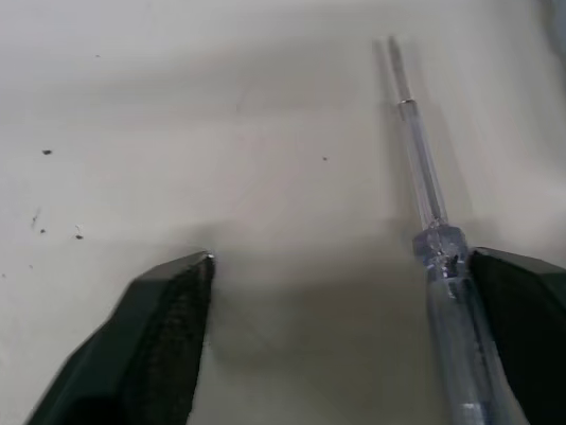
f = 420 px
How far does the camera sit from the point at 448,344? Measure in centimeters.

8.7 cm.

i need the depth for the point at 542,214
Measure in centimeters.

10.0 cm.

Determine the distance from the point at 528,179 to the point at 432,395. Measure in centimeters.

5.9 cm.

